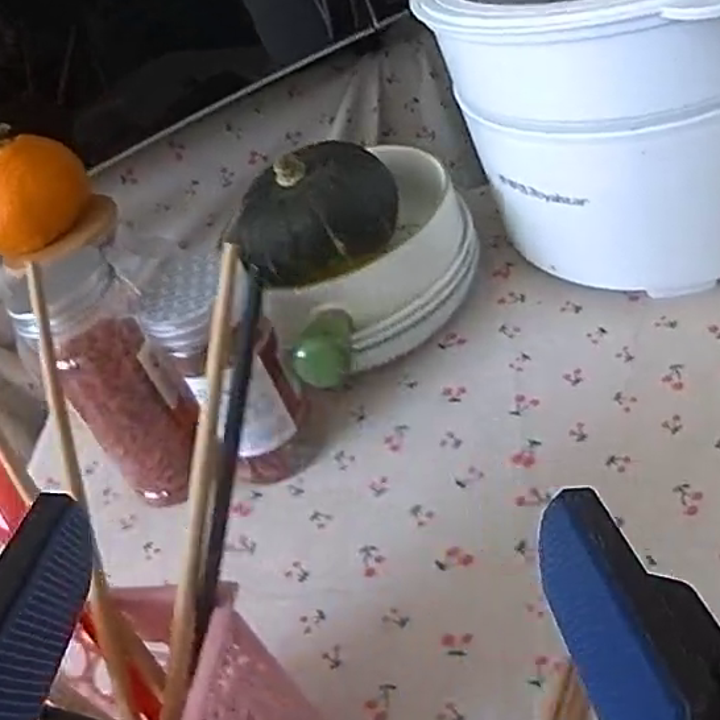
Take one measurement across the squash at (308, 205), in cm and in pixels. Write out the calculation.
Real size ≈ 7.7 cm
Edges: (283, 156), (342, 273)
Size in pixels = √((342 - 283)² + (273 - 156)²) = 131 px
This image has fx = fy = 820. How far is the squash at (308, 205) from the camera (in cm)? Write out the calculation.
Distance from the camera = focal length · real size / size in pixels = 820 · 7.7 / 131 = 48.2 cm
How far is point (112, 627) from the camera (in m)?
0.265
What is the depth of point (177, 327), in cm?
38.1
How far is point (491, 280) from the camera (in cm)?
51.0
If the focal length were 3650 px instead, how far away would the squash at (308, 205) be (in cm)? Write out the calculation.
Distance from the camera = focal length · real size / size in pixels = 3650 · 7.7 / 131 = 214.5 cm
